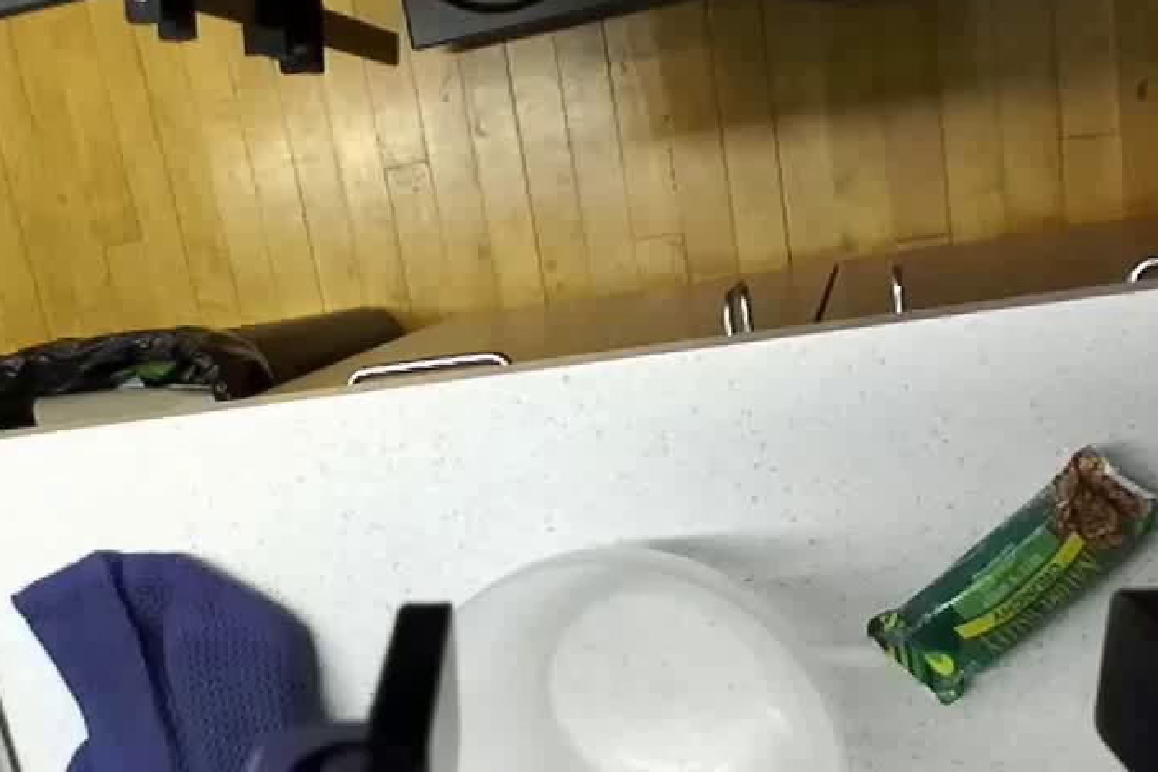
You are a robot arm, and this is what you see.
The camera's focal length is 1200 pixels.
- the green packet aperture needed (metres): 0.045
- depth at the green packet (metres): 0.528
